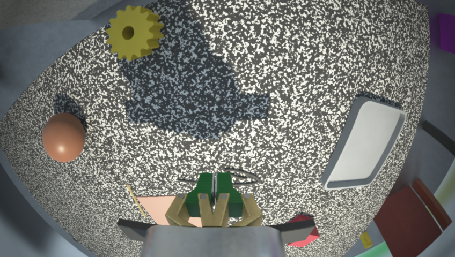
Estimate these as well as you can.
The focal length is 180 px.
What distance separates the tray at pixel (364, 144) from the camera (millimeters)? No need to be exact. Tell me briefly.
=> About 180 mm.
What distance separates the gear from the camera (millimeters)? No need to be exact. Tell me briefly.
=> About 105 mm.
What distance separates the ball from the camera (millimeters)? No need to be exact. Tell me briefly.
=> About 123 mm.
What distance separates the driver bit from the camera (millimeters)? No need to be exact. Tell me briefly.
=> About 222 mm.
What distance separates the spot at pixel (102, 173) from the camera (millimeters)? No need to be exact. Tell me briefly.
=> About 202 mm.
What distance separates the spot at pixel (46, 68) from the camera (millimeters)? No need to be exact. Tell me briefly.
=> About 126 mm.
